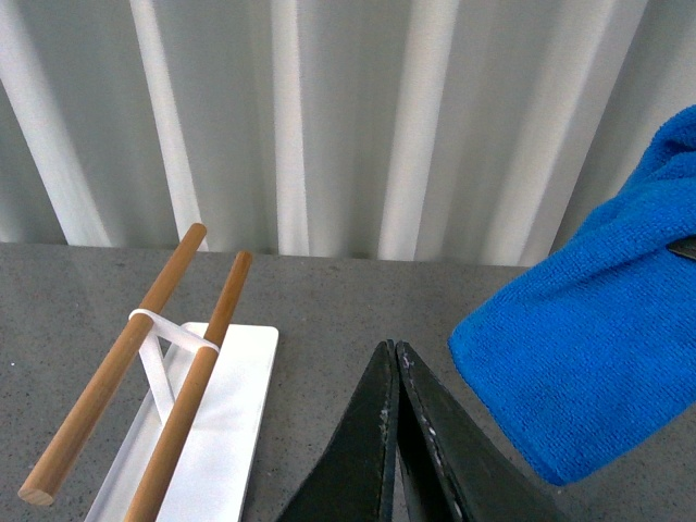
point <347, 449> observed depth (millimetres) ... 66
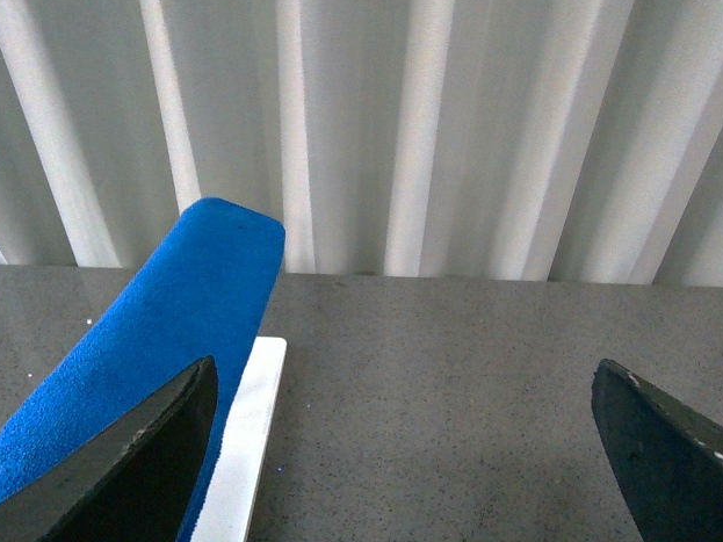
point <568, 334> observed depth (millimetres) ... 575
